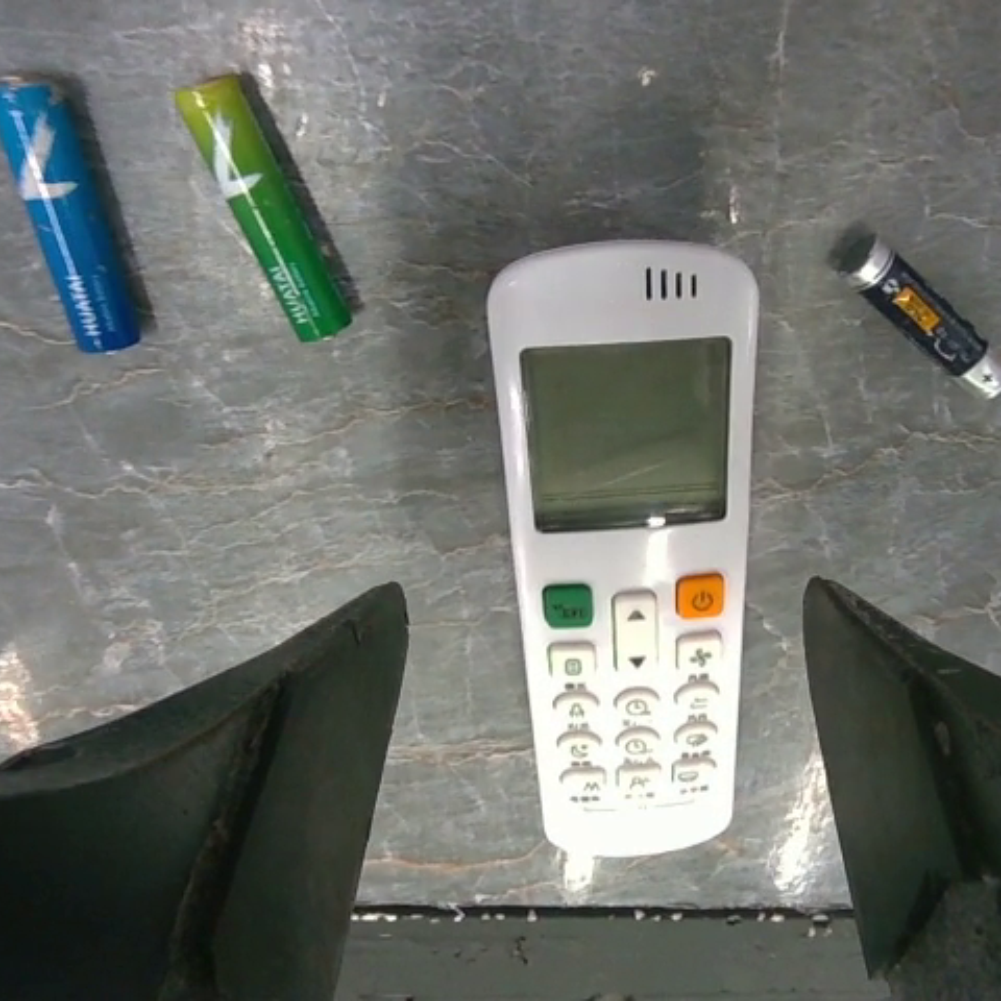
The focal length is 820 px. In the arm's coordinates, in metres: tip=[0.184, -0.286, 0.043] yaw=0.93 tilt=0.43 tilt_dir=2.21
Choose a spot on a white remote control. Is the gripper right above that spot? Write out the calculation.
White remote control: at (622, 547)
Spot straight below the gripper: (593, 577)
Offset right in the picture ≈ 0.006 m
Offset up in the picture ≈ 0.007 m
Picture right, in the arm's axes = (cos(yaw), sin(yaw)) = (cos(0.93), sin(0.93)) = (0.598, 0.802)
Picture up, in the arm's axes = (-sin(yaw), cos(yaw)) = (-0.802, 0.598)
Move = offset right · picture right + offset up · picture up = 0.006 · (0.598, 0.802) + 0.007 · (-0.802, 0.598) = (-0.002, 0.009) m
Goal = tip + move = (0.184, -0.286) + (-0.002, 0.009) = (0.182, -0.277) m
Distance to move = √((-0.002)² + 0.009²) = 0.009 m
Lined up (within 0.02 m)? 0.009 < 0.02, so yes
